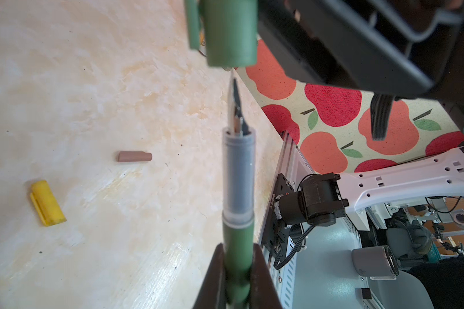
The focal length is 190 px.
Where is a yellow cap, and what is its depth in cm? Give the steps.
Position in the image: (47, 202)
Edge pixels: (34, 182), (55, 224)
Span in pixels = √((55 − 34)² + (224 − 182)²) = 47 px
Physical span ≈ 4.1 cm
Distance = focal length × physical span / span in pixels = 190 × 4.1 / 47 = 16.6 cm
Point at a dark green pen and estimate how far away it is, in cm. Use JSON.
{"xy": [238, 243], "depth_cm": 7.0}
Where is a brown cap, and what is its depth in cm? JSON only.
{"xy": [135, 156], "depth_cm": 25.5}
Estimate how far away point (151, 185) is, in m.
0.265
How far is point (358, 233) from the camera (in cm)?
86.4
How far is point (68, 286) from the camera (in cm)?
17.5
